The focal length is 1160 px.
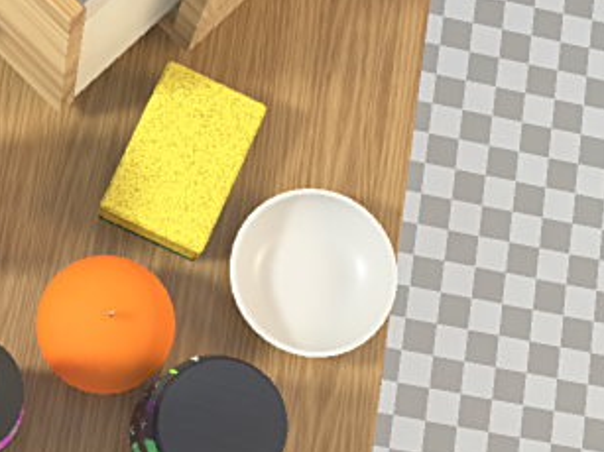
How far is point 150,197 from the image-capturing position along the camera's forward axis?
71.3 centimetres

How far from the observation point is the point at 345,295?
75.7 centimetres

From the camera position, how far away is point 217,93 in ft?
2.424

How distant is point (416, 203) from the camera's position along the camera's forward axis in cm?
162.0

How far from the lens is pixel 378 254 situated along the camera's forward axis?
0.752 meters

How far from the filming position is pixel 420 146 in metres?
1.640
